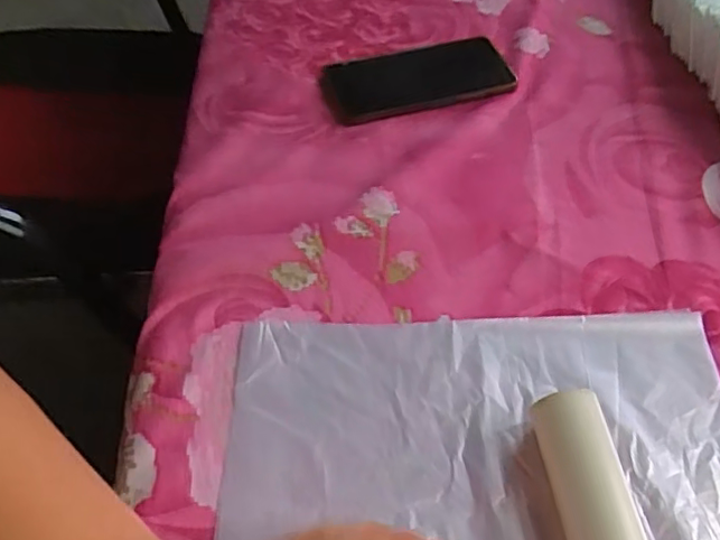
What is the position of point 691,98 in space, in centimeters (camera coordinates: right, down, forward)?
(29.7, -15.4, 55.8)

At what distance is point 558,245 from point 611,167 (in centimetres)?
10.1

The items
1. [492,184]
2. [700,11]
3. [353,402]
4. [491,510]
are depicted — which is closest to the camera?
[491,510]

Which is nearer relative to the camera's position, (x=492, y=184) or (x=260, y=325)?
(x=260, y=325)

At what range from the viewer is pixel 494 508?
0.36 meters

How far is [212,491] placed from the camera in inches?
14.40

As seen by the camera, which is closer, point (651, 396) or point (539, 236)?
point (651, 396)

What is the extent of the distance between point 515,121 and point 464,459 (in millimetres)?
297

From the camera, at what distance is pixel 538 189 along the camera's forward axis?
1.621 ft

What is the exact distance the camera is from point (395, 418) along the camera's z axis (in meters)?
0.39

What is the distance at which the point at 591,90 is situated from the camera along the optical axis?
563 mm

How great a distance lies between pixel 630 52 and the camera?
1.971ft

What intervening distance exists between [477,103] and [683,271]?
0.725 ft

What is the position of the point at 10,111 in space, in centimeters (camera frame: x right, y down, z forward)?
(-50.3, -22.9, 95.9)

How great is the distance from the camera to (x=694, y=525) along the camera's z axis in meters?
0.34

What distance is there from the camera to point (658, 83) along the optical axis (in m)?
0.57

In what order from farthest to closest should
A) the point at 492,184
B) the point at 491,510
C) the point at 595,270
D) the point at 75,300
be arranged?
the point at 75,300, the point at 492,184, the point at 595,270, the point at 491,510

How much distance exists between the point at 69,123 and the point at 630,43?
2.538 feet

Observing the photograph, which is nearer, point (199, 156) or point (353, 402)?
point (353, 402)

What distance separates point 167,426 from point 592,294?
0.953 ft

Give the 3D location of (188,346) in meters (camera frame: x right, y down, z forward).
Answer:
(-0.109, 0.049, 0.419)

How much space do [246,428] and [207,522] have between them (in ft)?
0.18

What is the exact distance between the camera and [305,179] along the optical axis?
1.668ft
